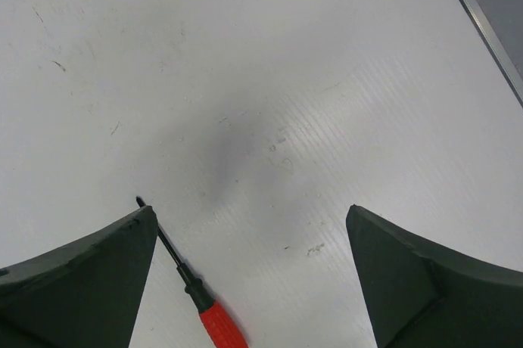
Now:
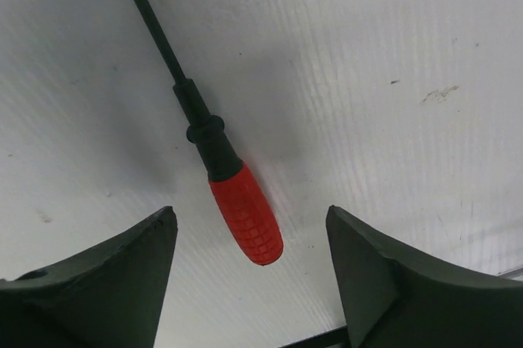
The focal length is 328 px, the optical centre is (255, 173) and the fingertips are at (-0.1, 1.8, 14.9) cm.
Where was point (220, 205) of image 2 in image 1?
[206, 328]
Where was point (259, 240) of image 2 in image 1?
out of view
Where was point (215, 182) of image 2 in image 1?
[201, 313]
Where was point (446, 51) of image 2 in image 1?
[307, 228]
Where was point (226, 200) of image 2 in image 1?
[208, 324]
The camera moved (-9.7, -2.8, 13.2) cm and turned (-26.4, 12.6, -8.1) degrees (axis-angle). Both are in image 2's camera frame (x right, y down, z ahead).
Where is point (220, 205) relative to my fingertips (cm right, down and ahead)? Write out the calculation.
In image 1: (206, 328)
Lens distortion: small
Without the rotation = (206, 328) rotated by (26.4, -12.6, 8.1) degrees = (126, 158)
Parallax in x = 126 - 220 = -94 px
Pixels from centre = 126 - 255 = -129 px
Depth = (focal length * move right - pixels from centre * move ahead) / parallax = (328 * (-9.7) - (-129) * 13.2) / (-94) = (-3181.6 - (-1702.8)) / (-94) = -1478.8 / (-94) = 15.7 cm
Right of the camera = (x - centre x) * depth / focal length = (220 - 255) * 15.7 / 328 = -1.7 cm
Down from the camera = (y - centre y) * depth / focal length = (205 - 173) * 15.7 / 328 = 1.5 cm
From the fingertips = (right, down, depth) - fingertips = (-1.7, 1.5, 15.7) - (-0.1, 1.8, 14.9) = (-1.6, -0.3, 0.8) cm
Between the fingers? maybe
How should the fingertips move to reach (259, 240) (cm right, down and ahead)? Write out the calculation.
In image 1: out of view, so can't triangulate
Depth ≈ 16.4 cm
Right of the camera = (x - centre x) * depth / focal length = (259 - 255) * 16.4 / 328 = 0.2 cm
Down from the camera = (y - centre y) * depth / focal length = (240 - 173) * 16.4 / 328 = 3.3 cm
From the fingertips = (right, down, depth) - fingertips = (0.2, 3.3, 16.4) - (-0.1, 1.8, 14.9) = (0.3, 1.5, 1.5) cm
Between the fingers? no
